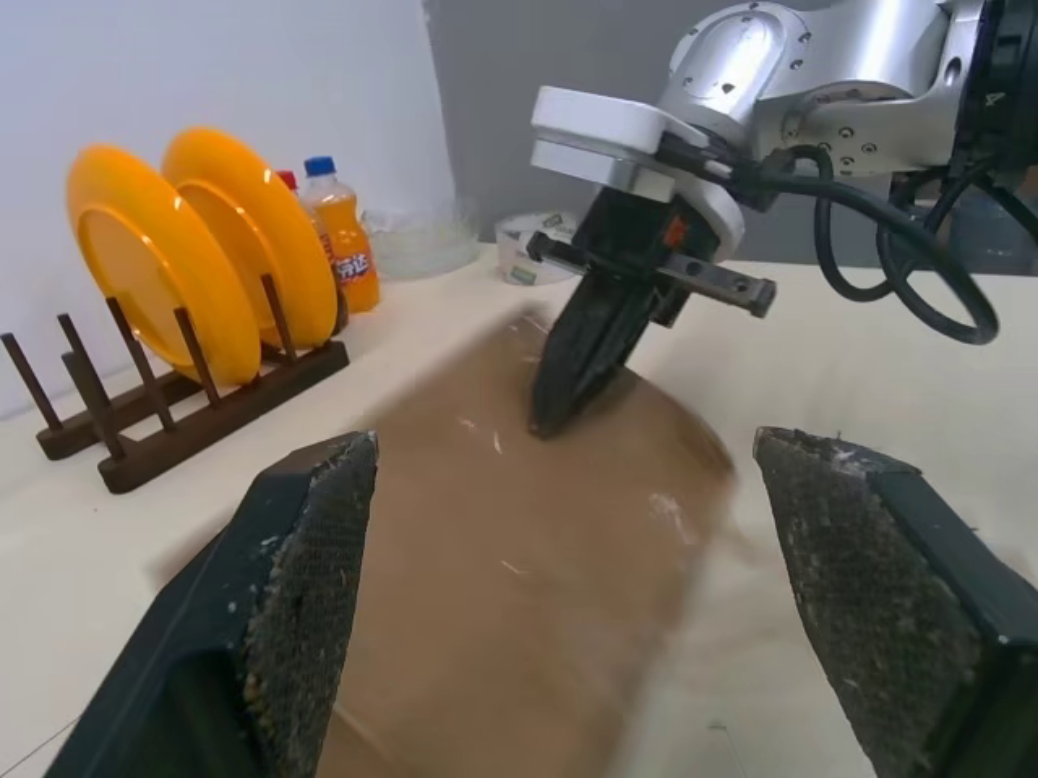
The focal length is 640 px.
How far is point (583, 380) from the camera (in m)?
0.247
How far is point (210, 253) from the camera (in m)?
0.404
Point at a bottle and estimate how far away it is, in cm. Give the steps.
Pixel: (330, 198)
Opposite edges: (311, 159), (374, 305)
Span in the image = sqrt((374 - 311)**2 + (305 - 159)**2) = 159 px
Actual span ~ 15.6 cm
Distance = focal length * actual span / span in the image = 640 * 15.6 / 159 = 62.8 cm
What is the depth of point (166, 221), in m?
0.398
